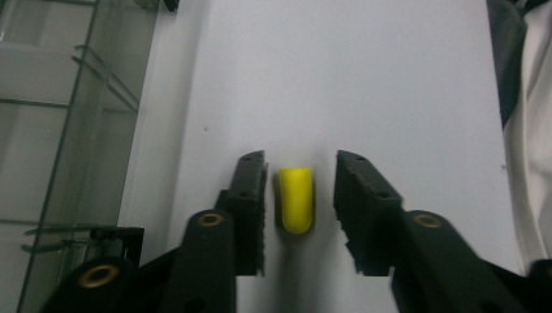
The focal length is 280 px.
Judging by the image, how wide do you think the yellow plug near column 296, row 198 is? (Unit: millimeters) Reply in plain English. Measured across, the yellow plug near column 296, row 198 comes to 11 mm.
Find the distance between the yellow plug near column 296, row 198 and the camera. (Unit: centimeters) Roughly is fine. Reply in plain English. Relative to the camera, the yellow plug near column 296, row 198 sits at a depth of 10 cm.
